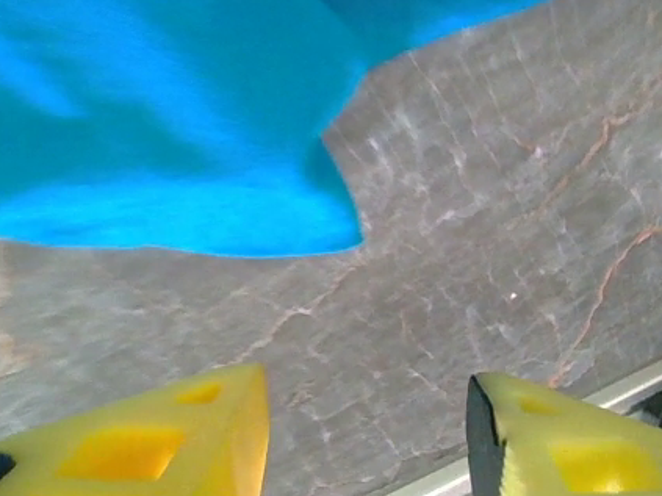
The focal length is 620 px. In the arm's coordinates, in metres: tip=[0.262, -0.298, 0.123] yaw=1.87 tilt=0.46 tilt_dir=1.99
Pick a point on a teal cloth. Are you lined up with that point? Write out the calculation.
Teal cloth: pixel (133, 2)
Going straight down, the gripper lands at: (249, 233)
Gap right in the image: about -0.020 m
Gap up in the image: about 0.057 m
Image right, in the arm's axes = (cos(yaw), sin(yaw)) = (cos(1.87), sin(1.87)) = (-0.295, 0.956)
Image up, in the arm's axes = (-sin(yaw), cos(yaw)) = (-0.956, -0.295)
Move = gap right * image right + gap up * image up = -0.020 * (-0.295, 0.956) + 0.057 * (-0.956, -0.295) = (-0.049, -0.036) m
New position = tip + move = (0.262, -0.298) + (-0.049, -0.036) = (0.213, -0.334) m
Length of the move = sqrt((-0.049)^2 + (-0.036)^2) = 0.061 m
Lined up (within 0.02 m)? 0.061 >= 0.02, so no
